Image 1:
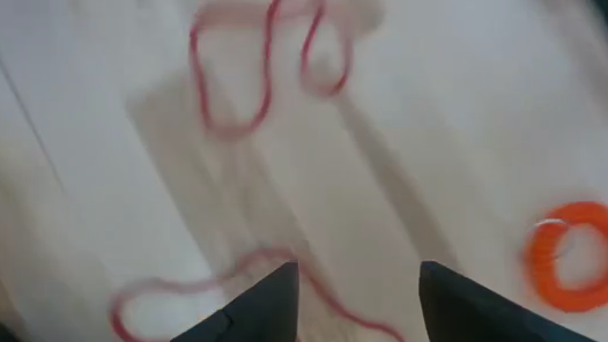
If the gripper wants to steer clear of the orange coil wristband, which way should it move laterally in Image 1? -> left
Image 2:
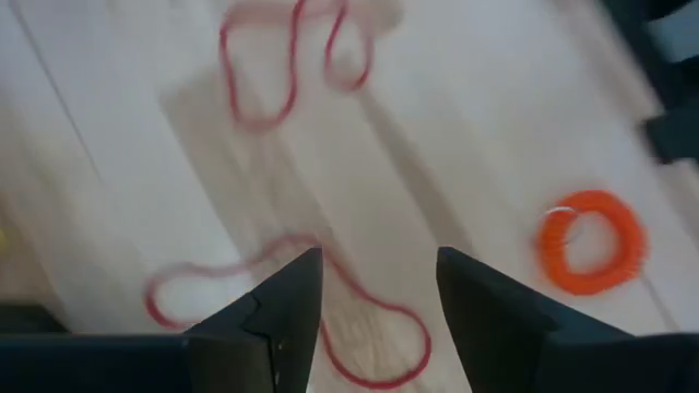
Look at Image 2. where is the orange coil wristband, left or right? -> right
